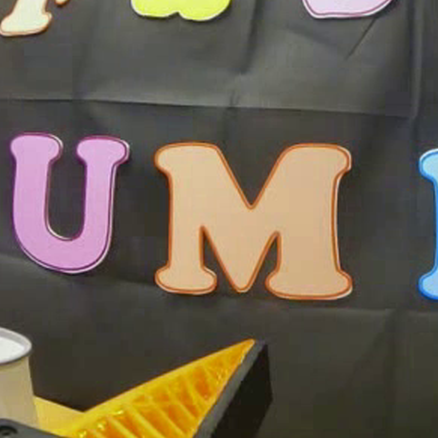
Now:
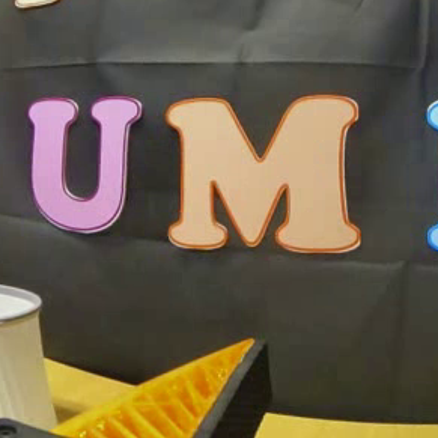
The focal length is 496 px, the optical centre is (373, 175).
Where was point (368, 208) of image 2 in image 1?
[359, 256]
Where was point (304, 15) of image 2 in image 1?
[296, 60]
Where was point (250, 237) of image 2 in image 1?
[240, 282]
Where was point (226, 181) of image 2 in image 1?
[216, 226]
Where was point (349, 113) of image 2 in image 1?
[342, 162]
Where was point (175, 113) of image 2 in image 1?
[164, 156]
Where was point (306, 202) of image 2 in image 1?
[297, 249]
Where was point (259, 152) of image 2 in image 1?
[250, 199]
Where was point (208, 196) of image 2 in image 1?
[197, 241]
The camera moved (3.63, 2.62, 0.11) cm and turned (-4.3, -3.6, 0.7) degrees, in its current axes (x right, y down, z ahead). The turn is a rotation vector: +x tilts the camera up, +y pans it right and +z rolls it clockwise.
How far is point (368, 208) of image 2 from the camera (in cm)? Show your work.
In image 1: (359, 256)
Lens distortion: too large to triangulate
Estimated depth ≈ 75.3 cm
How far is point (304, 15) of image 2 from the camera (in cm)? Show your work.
In image 1: (296, 60)
Lens distortion: too large to triangulate
Estimated depth ≈ 79.7 cm
